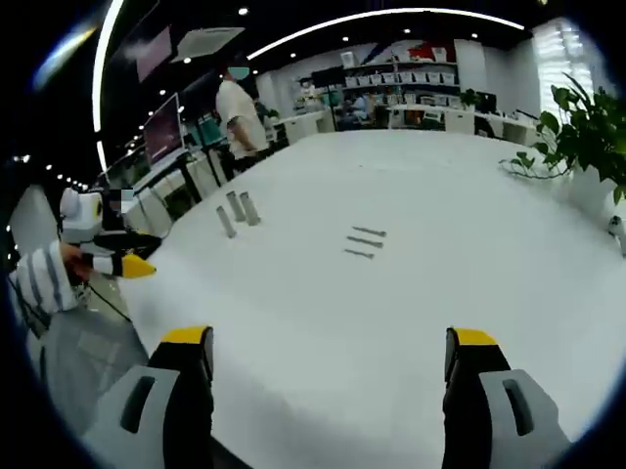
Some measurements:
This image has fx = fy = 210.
Estimate the camera's range to the surface at (x=338, y=202). [mm] 384
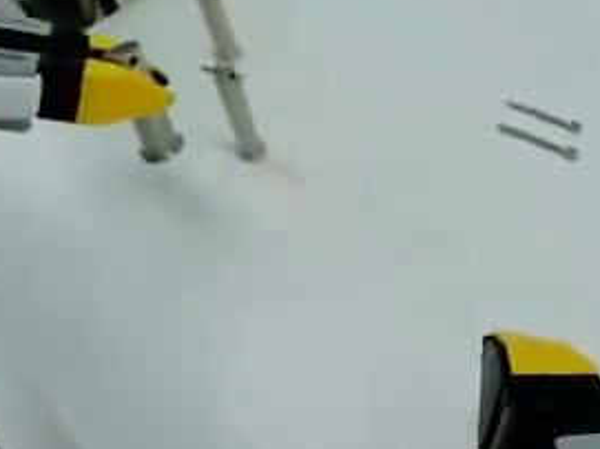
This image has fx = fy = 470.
Estimate the camera's range to the surface at (x=171, y=16). [mm] 509
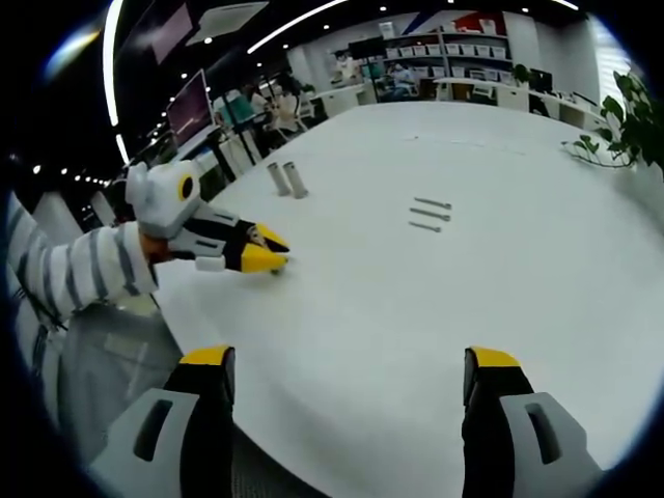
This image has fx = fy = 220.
Estimate the camera's range to the surface at (x=309, y=215). [mm] 320
